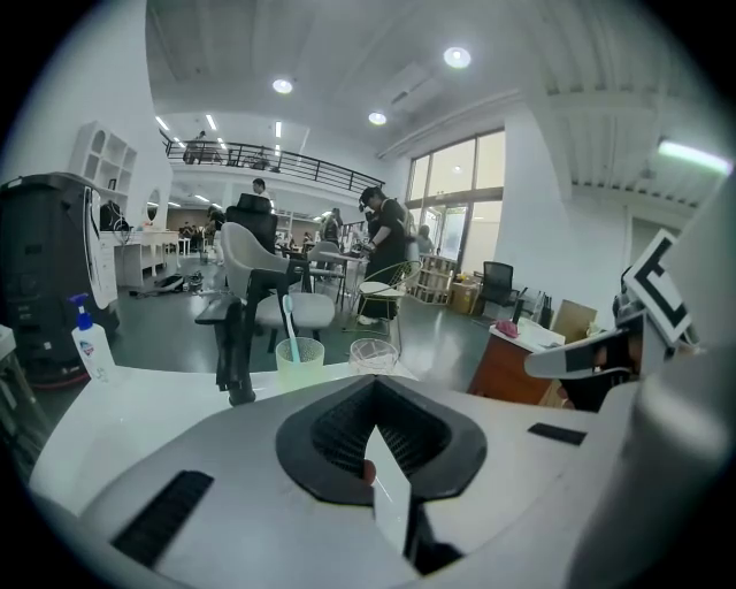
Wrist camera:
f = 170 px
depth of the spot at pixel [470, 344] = 172 cm.
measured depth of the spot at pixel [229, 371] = 15 cm.
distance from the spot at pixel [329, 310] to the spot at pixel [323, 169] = 592 cm.
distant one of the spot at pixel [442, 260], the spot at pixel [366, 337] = The spot at pixel [442, 260].
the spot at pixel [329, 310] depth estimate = 78 cm.
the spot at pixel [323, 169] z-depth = 483 cm.
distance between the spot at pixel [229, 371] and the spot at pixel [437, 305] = 323 cm.
